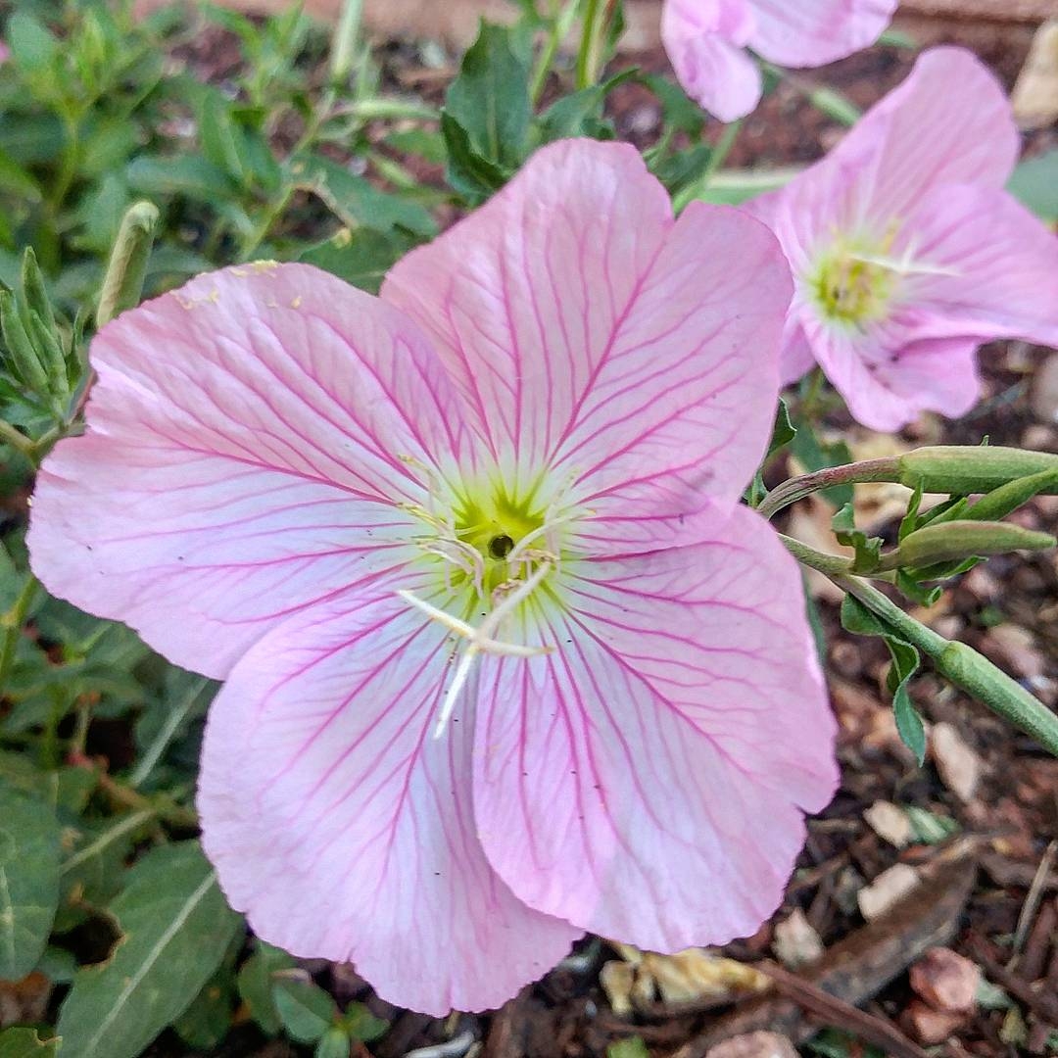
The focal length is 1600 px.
**From the camera, how far is the green stem seen at column 829, row 481? Roughly is fine.**
about 12 cm

**Check whether the pink petal seen at column 661, row 745 measures more than 5.9 cm from side to side. (Y/N)**
N

**The pink petal seen at column 661, row 745 or the wood chip seen at column 955, row 761, farther from camera?**
the wood chip

**Work out how far the pink petal seen at column 661, row 745 is from the wood chip seen at column 955, row 761. Roughly is fine.**
about 8 cm

